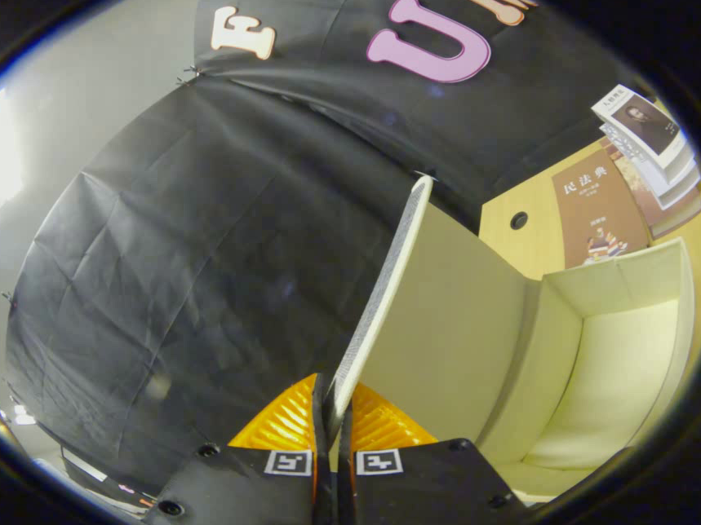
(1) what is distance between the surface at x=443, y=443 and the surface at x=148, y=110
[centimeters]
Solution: The estimated distance from the surface at x=148, y=110 to the surface at x=443, y=443 is 148.1 cm.
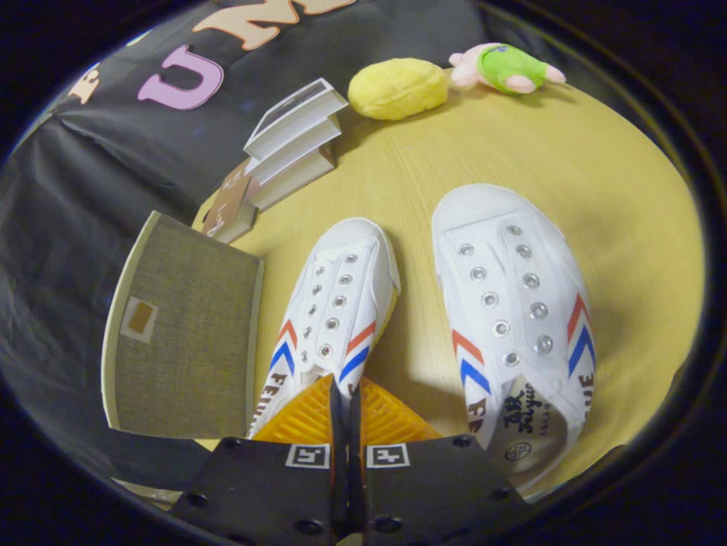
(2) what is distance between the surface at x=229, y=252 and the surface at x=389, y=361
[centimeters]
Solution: The estimated distance from the surface at x=389, y=361 to the surface at x=229, y=252 is 22.6 cm.
